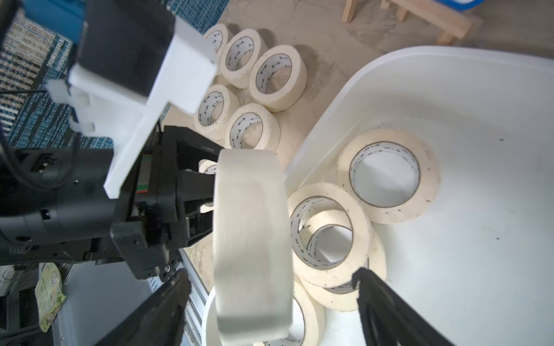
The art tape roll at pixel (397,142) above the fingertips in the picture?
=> Yes.
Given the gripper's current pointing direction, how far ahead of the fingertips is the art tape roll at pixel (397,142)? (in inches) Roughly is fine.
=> I'd say 7 in.
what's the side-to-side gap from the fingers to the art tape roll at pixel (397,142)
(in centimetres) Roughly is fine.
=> Looks like 16 cm right.
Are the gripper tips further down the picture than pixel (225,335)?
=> No.
